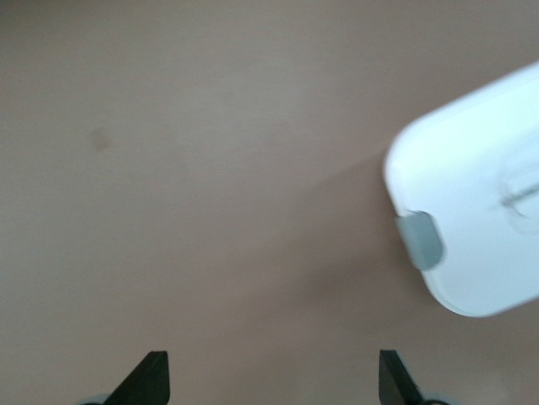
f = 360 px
Query: What's the fingertip-to-target distance if the target is the box seen at (501,197)?
Result: 31.0 centimetres
